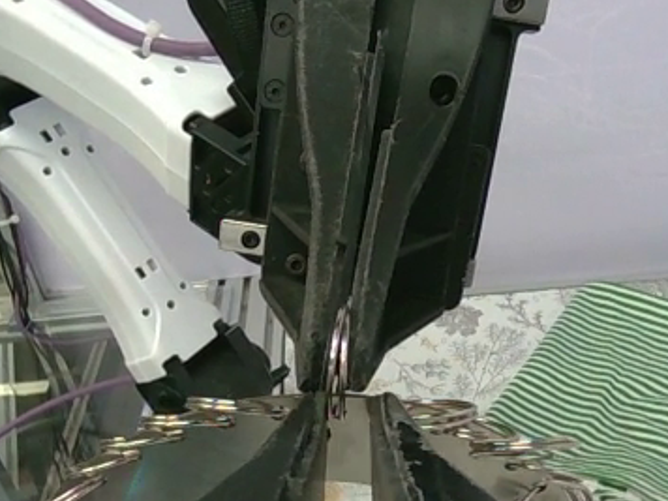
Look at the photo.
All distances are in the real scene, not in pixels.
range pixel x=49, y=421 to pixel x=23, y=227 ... 232 mm.
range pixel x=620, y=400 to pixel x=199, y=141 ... 457 mm.
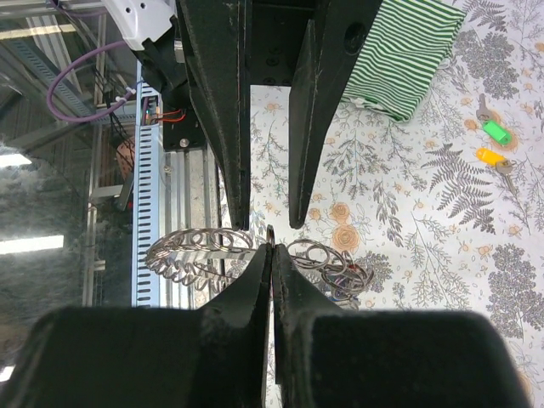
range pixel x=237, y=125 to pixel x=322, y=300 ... 72 mm.
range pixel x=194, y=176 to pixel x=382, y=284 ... 325 mm.
